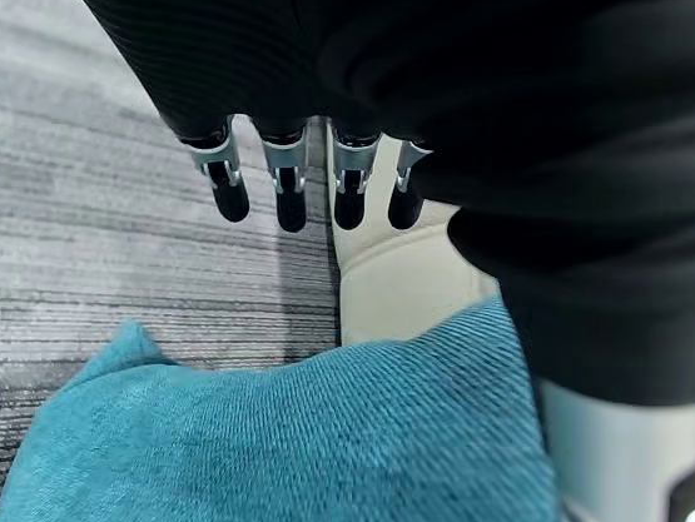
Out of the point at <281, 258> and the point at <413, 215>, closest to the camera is the point at <413, 215>.
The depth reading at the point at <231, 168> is 14.9 centimetres.
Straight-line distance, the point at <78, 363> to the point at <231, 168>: 39.0 centimetres.
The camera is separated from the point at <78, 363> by 41.3 centimetres.
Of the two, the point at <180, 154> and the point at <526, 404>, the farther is the point at <180, 154>.
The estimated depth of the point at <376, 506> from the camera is 9.8 centimetres.
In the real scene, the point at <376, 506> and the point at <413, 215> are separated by 12.0 centimetres, point to point.
